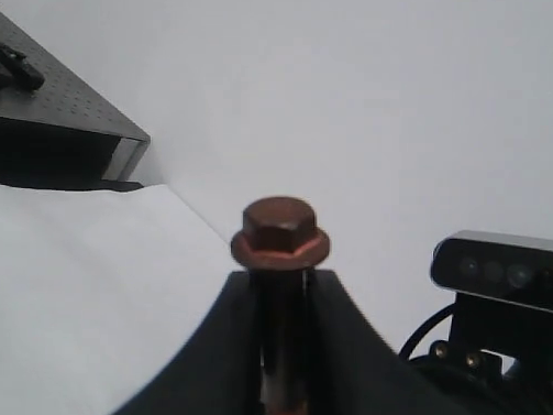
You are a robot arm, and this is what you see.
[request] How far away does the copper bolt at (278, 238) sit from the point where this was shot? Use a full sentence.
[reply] The distance from the camera to the copper bolt at (278, 238) is 105 millimeters.
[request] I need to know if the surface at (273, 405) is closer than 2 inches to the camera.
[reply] no
